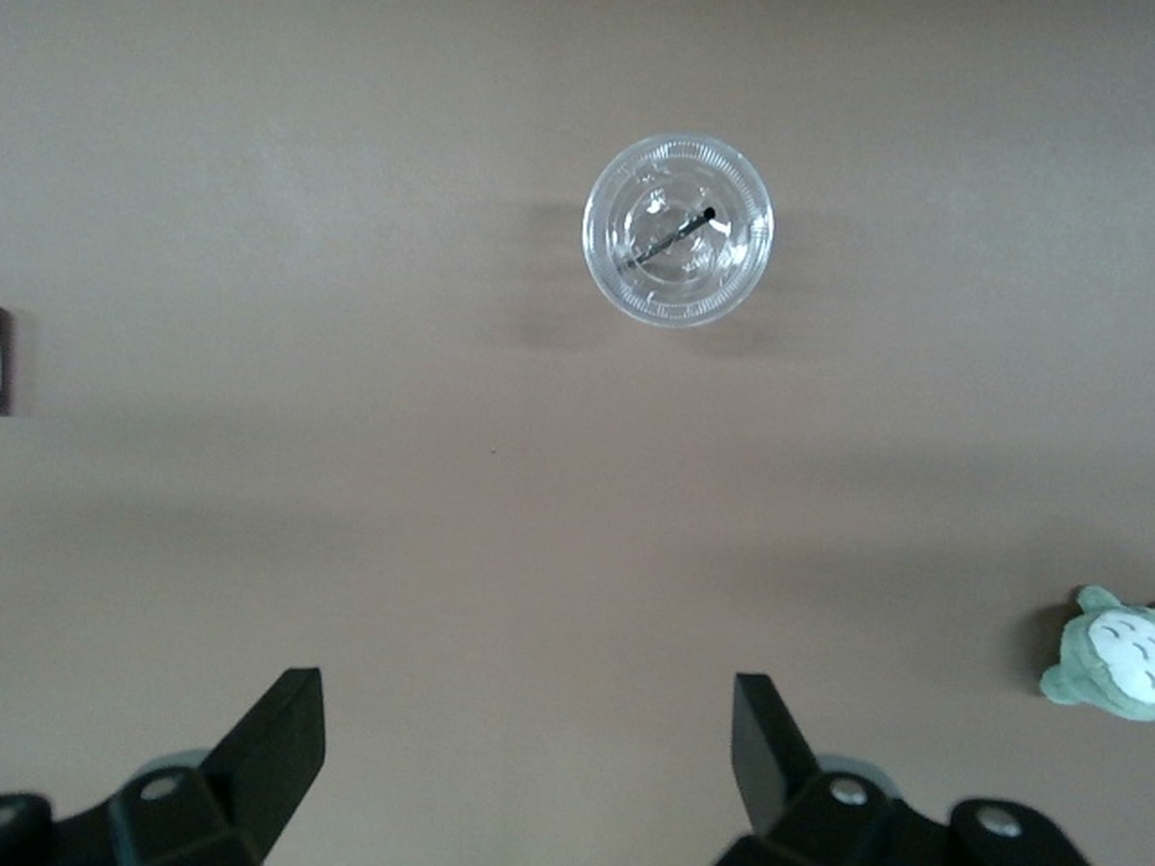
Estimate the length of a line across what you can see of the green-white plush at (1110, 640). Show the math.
Actual size ≈ 7.8 cm
Opposite edges: (1095, 707), (1119, 601)
Size in pixels = √((1119 − 1095)² + (707 − 601)²) = 109 px
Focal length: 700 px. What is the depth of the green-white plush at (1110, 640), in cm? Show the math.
Depth = focal length × actual size / size in pixels = 700 × 7.8 / 109 = 50.1 cm
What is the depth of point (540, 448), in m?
0.534
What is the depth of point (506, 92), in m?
0.487
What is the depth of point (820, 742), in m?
0.566
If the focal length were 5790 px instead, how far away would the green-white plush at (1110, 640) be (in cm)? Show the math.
Depth = focal length × actual size / size in pixels = 5790 × 7.8 / 109 = 414.3 cm
